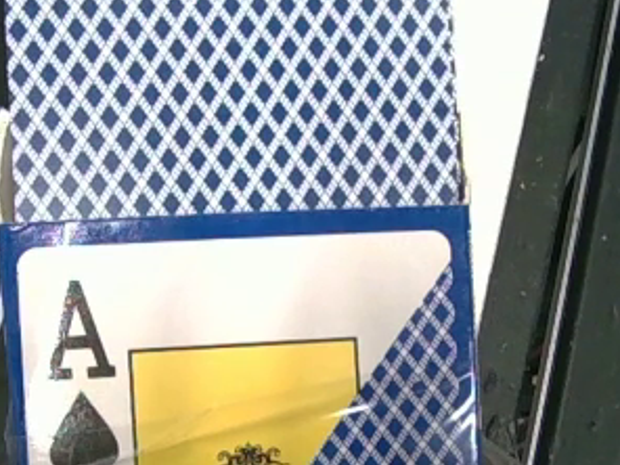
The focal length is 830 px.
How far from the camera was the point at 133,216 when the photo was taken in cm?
11.4

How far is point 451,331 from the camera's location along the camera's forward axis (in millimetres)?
116

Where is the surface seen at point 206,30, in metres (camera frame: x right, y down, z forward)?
(-0.015, -0.028, 0.121)

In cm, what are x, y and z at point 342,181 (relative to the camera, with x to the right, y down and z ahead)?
(0.5, -0.7, 11.9)

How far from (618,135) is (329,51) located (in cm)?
26.3

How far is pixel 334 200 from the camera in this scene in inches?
4.64

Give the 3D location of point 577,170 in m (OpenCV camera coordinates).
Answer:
(0.111, -0.025, 0.350)

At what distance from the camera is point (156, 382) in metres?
0.11

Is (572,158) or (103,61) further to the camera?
(572,158)

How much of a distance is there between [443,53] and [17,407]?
3.07 inches

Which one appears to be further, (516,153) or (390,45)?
(516,153)

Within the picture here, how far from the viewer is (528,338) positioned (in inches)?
13.39

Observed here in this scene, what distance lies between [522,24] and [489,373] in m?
0.14

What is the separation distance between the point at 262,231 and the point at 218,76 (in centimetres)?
2.3

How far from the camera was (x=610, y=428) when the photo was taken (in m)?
0.34

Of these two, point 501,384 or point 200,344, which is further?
point 501,384

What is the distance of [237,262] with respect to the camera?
114mm

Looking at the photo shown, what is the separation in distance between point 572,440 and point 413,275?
251 millimetres

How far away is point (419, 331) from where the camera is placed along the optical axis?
0.12 m

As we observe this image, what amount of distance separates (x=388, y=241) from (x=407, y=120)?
1.8 centimetres

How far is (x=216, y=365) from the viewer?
0.11 m
